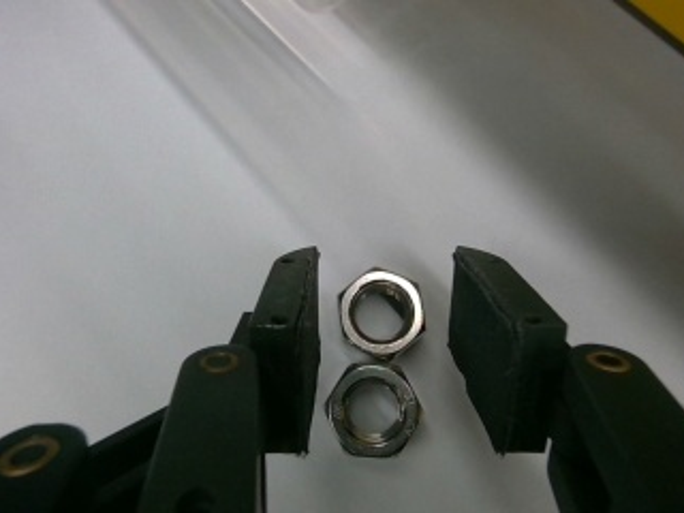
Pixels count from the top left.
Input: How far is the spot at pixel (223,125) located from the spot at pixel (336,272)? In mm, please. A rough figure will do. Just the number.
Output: 57
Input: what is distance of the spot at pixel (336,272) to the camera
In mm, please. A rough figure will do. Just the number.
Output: 127
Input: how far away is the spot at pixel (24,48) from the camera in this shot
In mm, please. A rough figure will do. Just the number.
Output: 152
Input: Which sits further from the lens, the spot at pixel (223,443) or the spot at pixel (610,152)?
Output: spot at pixel (610,152)
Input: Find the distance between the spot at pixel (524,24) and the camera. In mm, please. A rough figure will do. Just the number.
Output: 139
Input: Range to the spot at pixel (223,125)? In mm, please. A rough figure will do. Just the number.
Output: 140
